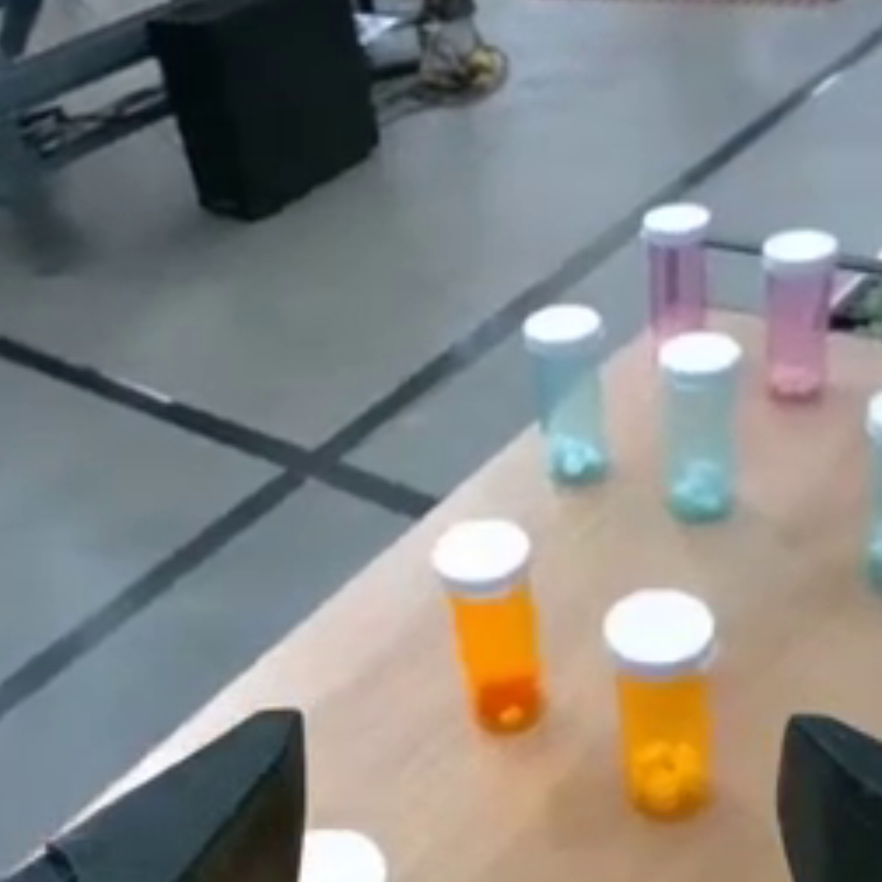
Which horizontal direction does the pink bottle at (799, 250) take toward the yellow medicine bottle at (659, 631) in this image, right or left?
Left.

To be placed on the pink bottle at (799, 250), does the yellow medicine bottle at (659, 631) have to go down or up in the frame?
Up.

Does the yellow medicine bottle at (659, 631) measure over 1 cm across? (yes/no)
Yes.

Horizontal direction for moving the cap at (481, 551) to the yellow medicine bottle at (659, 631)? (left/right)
Right.

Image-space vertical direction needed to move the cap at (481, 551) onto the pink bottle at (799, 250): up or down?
Up.

